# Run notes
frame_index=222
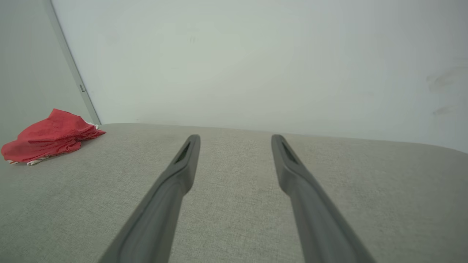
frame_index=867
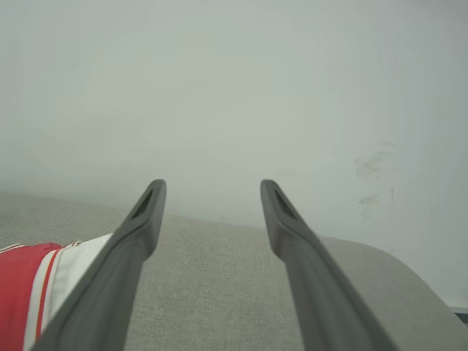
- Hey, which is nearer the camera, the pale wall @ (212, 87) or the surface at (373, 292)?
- The surface at (373, 292)
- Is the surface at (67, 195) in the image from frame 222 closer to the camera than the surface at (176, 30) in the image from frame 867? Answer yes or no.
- Yes
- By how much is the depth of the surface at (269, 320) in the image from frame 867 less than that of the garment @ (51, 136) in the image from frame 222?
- 14.0cm
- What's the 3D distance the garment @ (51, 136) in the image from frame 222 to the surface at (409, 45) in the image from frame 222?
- 93.3cm
